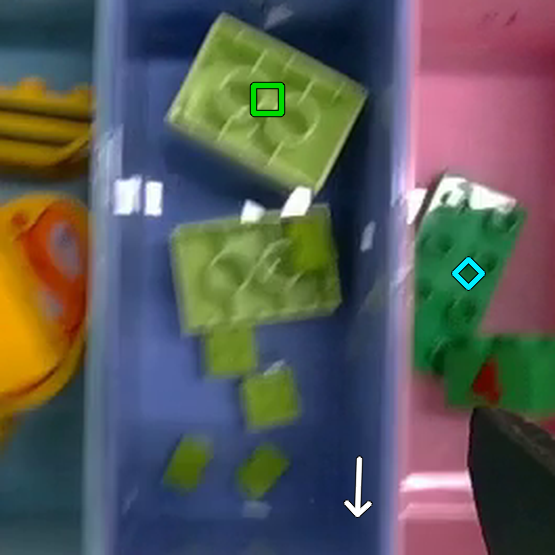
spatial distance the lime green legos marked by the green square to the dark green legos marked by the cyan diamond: 0.088 m.
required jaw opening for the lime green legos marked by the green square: 0.048 m.
